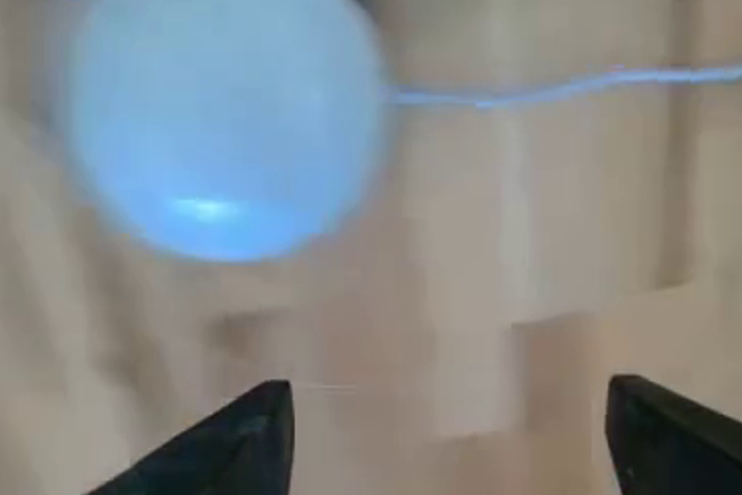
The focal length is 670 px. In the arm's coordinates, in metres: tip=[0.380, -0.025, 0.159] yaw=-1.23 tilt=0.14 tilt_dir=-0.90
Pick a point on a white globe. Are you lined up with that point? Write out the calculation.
White globe: pixel (221, 110)
Spot straight below the gripper: (362, 225)
Offset right in the image: about -0.035 m
Offset up in the image: about 0.048 m
Image right, in the arm's axes = (cos(yaw), sin(yaw)) = (cos(-1.23), sin(-1.23)) = (0.334, -0.942)
Image up, in the arm's axes = (-sin(yaw), cos(yaw)) = (0.942, 0.334)
Move = offset right * image right + offset up * image up = -0.035 * (0.334, -0.942) + 0.048 * (0.942, 0.334) = (0.034, 0.049) m
Target = tip + move = (0.380, -0.025) + (0.034, 0.049) = (0.414, 0.024) m
Distance to move = sqrt(0.034^2 + 0.049^2) = 0.060 m
Lined up (within 0.02 m)? 0.060 >= 0.02, so no
